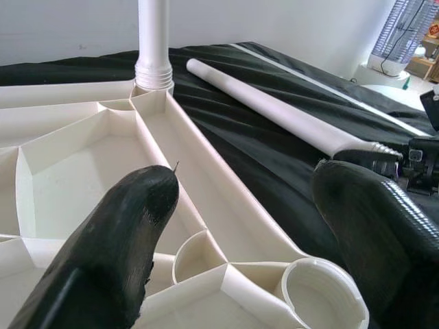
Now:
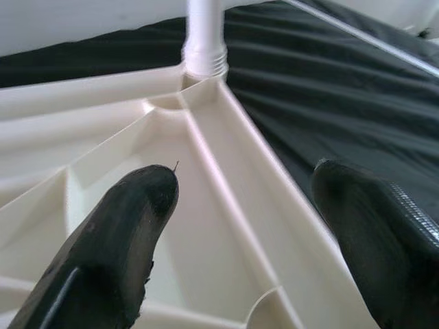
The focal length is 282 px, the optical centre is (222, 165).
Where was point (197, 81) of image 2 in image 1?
[147, 91]
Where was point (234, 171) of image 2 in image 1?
[175, 163]
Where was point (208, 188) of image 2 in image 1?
hidden
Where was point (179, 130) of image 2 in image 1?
[129, 130]
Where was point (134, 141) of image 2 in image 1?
[84, 138]
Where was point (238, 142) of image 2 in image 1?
[179, 142]
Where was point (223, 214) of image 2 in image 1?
hidden
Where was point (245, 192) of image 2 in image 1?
[184, 177]
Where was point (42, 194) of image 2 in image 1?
out of view
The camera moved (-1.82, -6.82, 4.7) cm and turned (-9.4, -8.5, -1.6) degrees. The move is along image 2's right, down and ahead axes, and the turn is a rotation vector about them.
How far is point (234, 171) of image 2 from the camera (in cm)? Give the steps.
Same point in image 1: (175, 163)
Lens distortion: small
With the camera's turn undone = (175, 163) rotated by (9.4, 8.5, 1.6) degrees = (218, 116)
Parallax in y = 116 − 171 = -55 px
Pixels from centre = 116 − 165 = -49 px
Depth = (focal length × move down − pixels from centre × move ahead) / parallax = (282 × (-6.82) − (-49) × 4.7) / (-55) = (-1923.24 − (-230.3)) / (-55) = -1692.94 / (-55) = 30.8 cm
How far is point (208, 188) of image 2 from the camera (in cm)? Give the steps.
Same point in image 1: hidden, so can't triangulate
Estimated depth ≈ 28.9 cm
